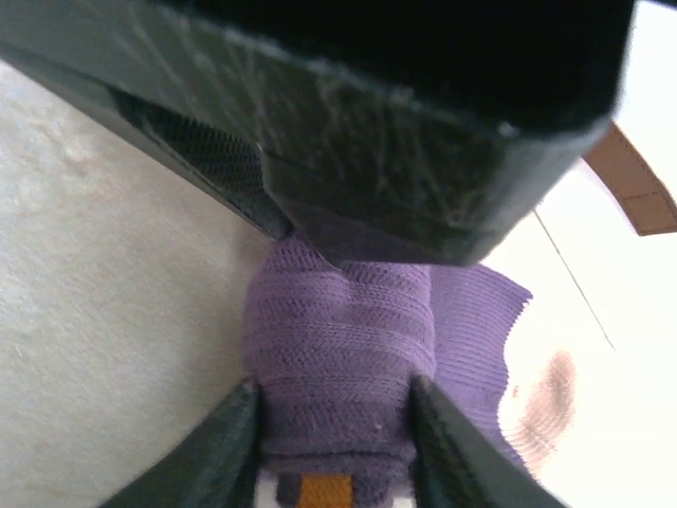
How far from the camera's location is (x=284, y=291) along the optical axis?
8.3 centimetres

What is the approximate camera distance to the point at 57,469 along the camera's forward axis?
0.08 meters

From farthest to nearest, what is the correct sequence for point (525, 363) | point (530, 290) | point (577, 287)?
1. point (577, 287)
2. point (530, 290)
3. point (525, 363)

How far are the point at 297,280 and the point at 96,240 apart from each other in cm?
5.3

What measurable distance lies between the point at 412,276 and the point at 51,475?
84mm

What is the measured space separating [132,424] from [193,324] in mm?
26

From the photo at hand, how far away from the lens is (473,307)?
15.8 centimetres

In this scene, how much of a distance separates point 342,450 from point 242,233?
0.07 meters

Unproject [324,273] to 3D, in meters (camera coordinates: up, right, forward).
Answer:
(-0.004, -0.002, 0.084)

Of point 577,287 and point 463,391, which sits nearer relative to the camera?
point 463,391

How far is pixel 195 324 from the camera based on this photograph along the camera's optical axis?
0.11 metres

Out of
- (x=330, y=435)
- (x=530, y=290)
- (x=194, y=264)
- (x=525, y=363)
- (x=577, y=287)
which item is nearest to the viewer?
(x=330, y=435)

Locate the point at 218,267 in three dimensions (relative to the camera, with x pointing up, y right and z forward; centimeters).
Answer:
(-0.4, -3.3, 11.5)

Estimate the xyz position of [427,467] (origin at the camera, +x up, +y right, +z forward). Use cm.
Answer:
(-3.7, 1.6, 7.1)

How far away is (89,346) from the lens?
0.303 ft

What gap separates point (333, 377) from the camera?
0.08 metres

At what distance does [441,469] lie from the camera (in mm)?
65

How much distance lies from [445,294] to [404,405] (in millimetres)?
77

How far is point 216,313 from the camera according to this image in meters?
0.11

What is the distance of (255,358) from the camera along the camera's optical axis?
0.08 m

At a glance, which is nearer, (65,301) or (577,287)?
(65,301)

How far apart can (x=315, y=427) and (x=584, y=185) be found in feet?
0.94

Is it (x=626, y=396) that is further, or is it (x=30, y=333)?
(x=626, y=396)
